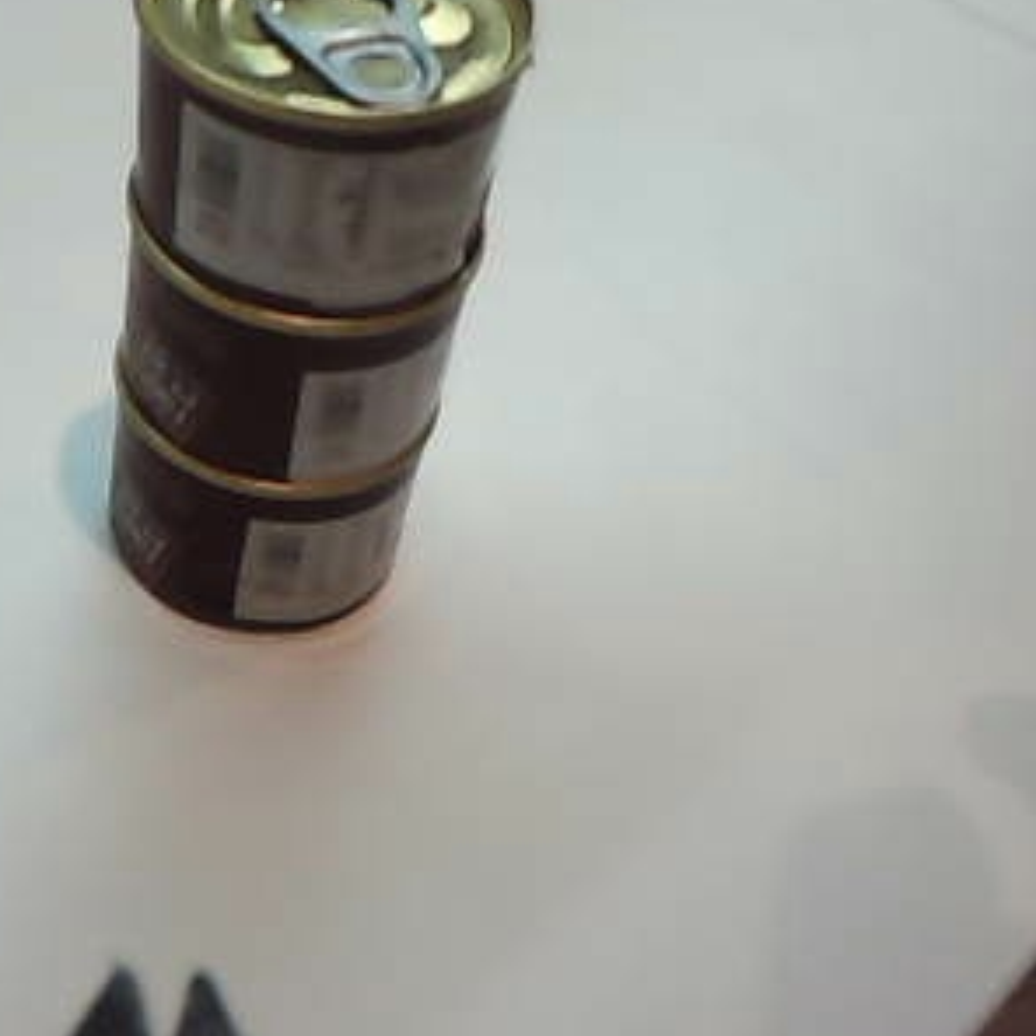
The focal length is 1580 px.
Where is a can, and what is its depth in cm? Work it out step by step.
Pixel: (334, 43)
Edges: (143, 100), (506, 106)
Size in the image = √((506 - 143)² + (106 - 100)²) = 363 px
Actual size ≈ 4.8 cm
Depth = focal length · actual size / size in the image = 1580 · 4.8 / 363 = 20.9 cm
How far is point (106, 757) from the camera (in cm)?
24.6
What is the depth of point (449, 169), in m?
0.211
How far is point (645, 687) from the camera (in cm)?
27.1
